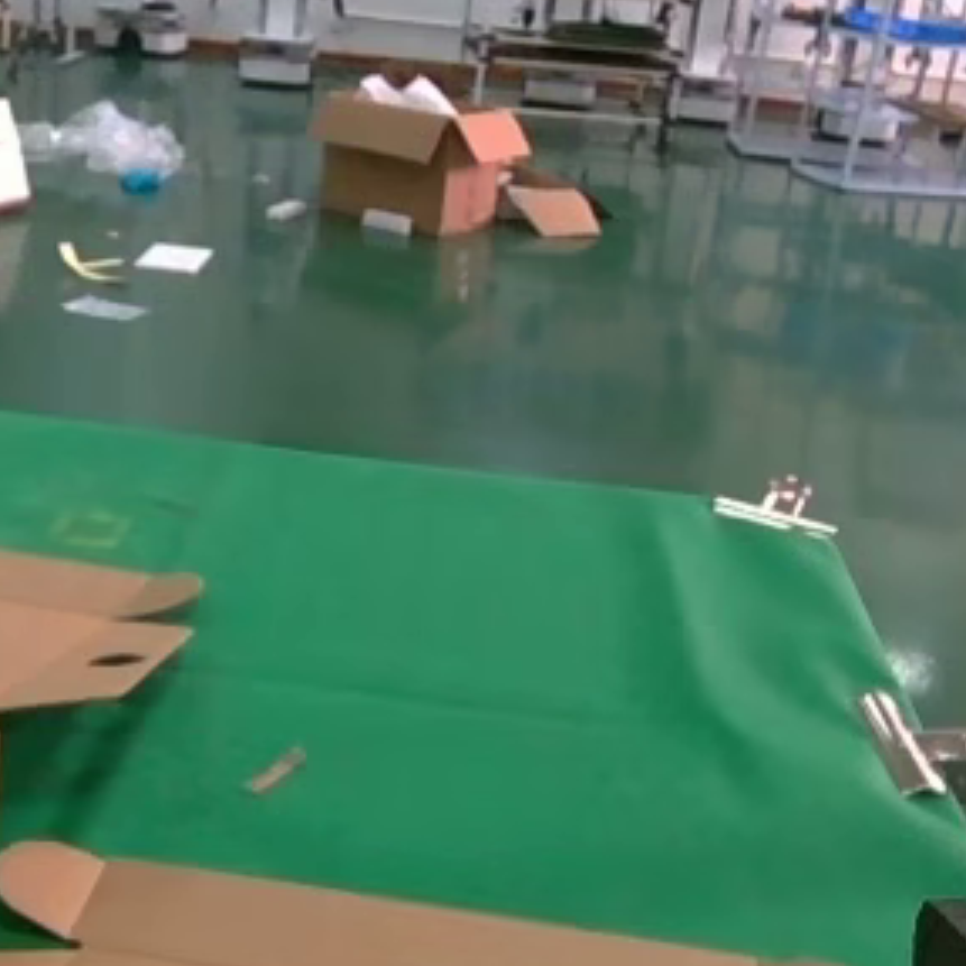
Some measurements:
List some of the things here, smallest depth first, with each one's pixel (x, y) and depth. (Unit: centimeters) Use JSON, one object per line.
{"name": "open cardboard box", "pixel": [439, 173], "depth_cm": 445.0}
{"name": "clear plastic bag", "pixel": [106, 136], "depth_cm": 518.6}

